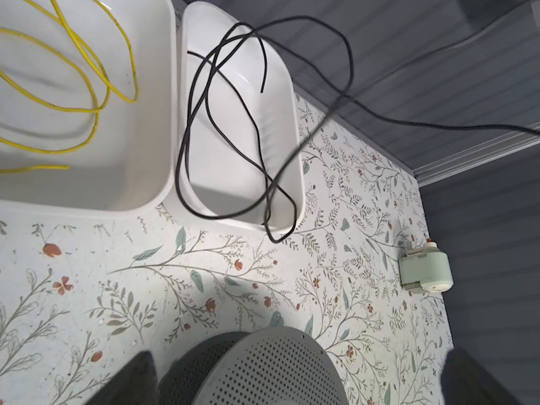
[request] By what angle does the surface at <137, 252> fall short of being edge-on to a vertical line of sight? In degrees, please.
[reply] 90
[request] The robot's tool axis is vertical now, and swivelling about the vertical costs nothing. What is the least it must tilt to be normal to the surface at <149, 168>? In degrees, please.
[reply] 80
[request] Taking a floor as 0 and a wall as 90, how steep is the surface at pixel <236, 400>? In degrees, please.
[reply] 1
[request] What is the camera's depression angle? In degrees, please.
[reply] 42
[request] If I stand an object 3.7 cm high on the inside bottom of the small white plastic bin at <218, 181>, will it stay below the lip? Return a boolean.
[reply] True
